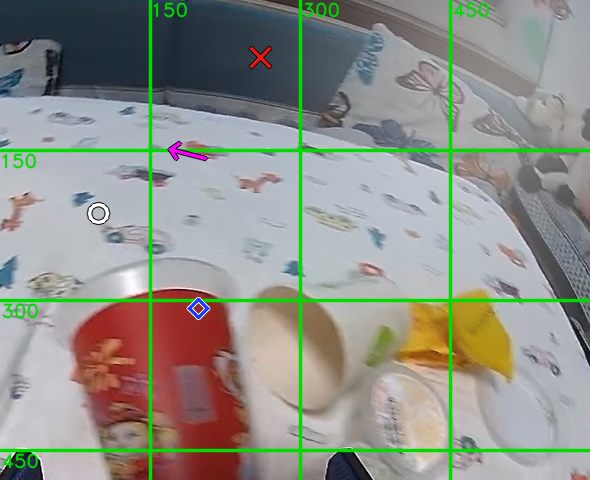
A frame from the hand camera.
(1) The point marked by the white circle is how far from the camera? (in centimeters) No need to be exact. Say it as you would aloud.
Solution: Thirty-three centimetres
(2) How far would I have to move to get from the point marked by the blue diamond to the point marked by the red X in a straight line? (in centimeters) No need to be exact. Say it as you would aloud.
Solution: One hundred twelve centimetres
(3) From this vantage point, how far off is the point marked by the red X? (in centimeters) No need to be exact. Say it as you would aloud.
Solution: One hundred seventeen centimetres
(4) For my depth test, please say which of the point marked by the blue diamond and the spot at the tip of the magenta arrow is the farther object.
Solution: The spot at the tip of the magenta arrow
